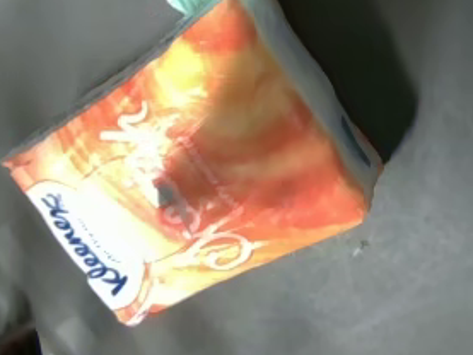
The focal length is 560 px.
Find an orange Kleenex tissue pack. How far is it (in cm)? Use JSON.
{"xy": [207, 171], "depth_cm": 11.0}
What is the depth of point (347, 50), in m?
0.123
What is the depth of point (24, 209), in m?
0.175
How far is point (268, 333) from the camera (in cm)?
15.7
